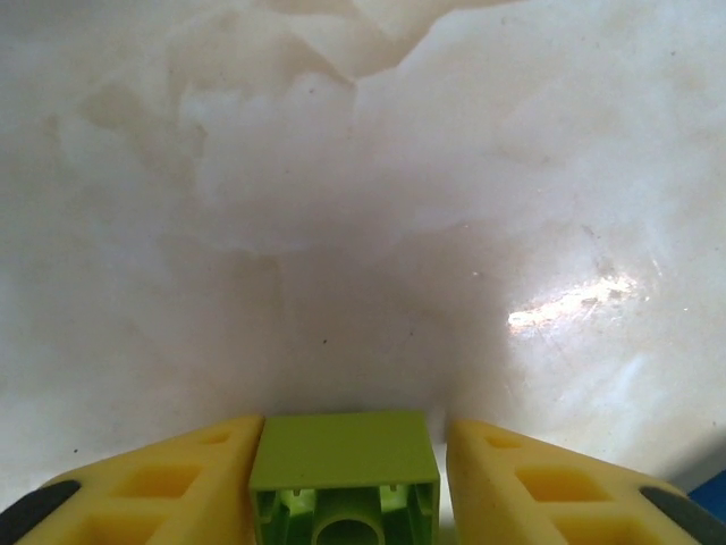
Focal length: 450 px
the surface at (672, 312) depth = 0.090 m
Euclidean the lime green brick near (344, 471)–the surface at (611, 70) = 0.082 m
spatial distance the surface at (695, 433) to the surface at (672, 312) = 0.032 m
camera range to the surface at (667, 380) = 0.095 m
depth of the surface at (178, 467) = 0.071 m
